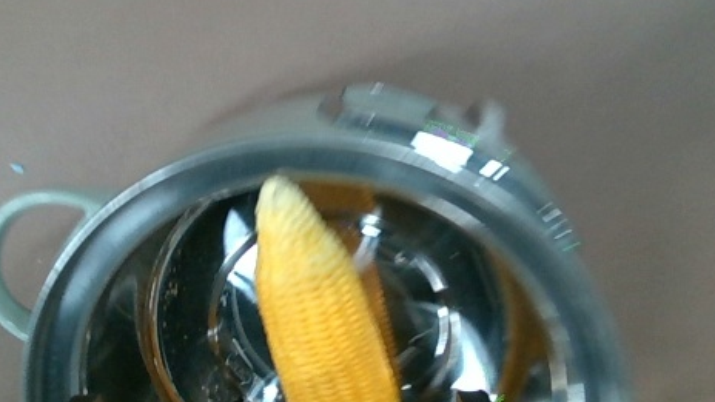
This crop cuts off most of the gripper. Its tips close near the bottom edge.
> Need the left-right offset of the corn at (330, 358) wrt the fingertips. Use m.
right by 0.014 m
> After going 0.13 m forward, am I still short of the corn at (330, 358)?
(a) Yes (b) No
b
> How far sideways must you move the gripper to be aligned with the steel steamer pot at (142, 319)?
(a) right by 0.076 m (b) left by 0.076 m
b
> What is the remaining forward travel for the fingers to reach the steel steamer pot at (142, 319)?
(a) 0.126 m (b) 0.066 m
a
